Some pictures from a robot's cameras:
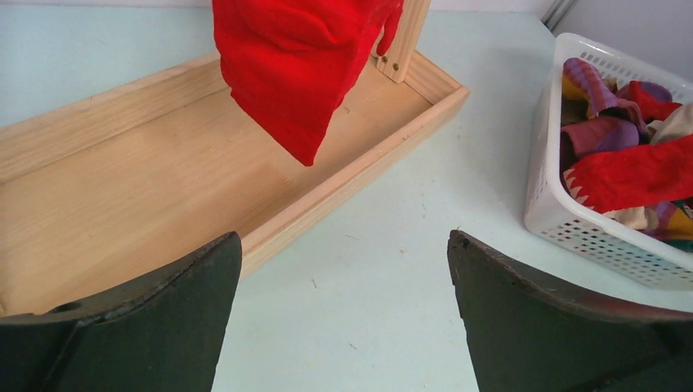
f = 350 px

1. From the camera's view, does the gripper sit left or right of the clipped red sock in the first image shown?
left
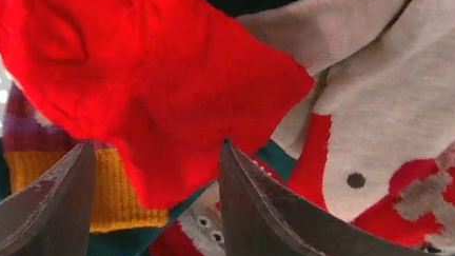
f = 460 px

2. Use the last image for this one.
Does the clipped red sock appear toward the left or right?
left
